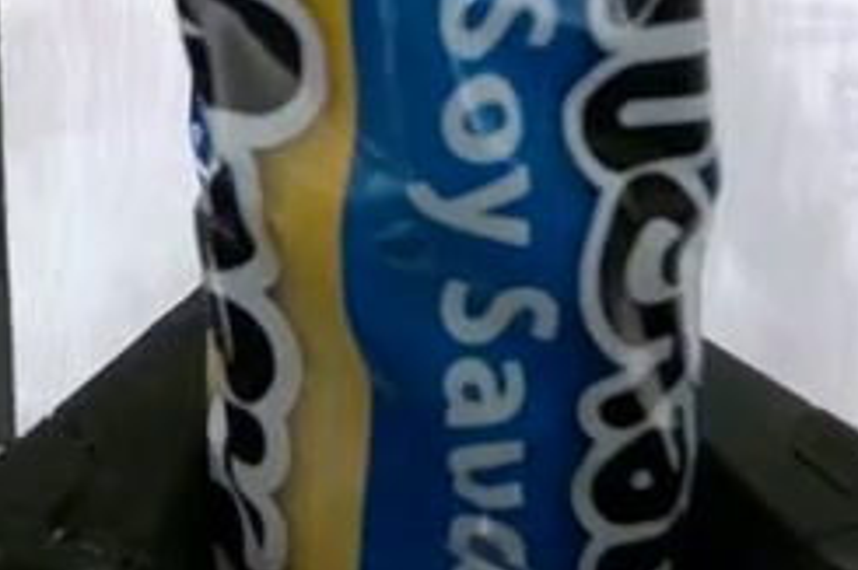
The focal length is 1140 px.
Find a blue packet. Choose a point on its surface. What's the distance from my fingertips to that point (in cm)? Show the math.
Where the fingertips would meet: pixel (376, 314), depth: about 10.9 cm
Blue packet: pixel (457, 82), depth: about 5.9 cm
Forward = object depth - fingertip depth = 5.9 - 10.9 = -5.0 cm
Right of the fingertips: about -0.1 cm
Down from the fingertips: about -2.1 cm
Straight-line distance = sqrt(forward^2 + right^2 + down^2) = sqrt((-5.0)^2 + (-0.1)^2 + (-2.1)^2) = 5.4 cm
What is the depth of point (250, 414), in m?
0.066
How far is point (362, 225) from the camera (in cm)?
6.2
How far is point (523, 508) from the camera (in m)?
0.064
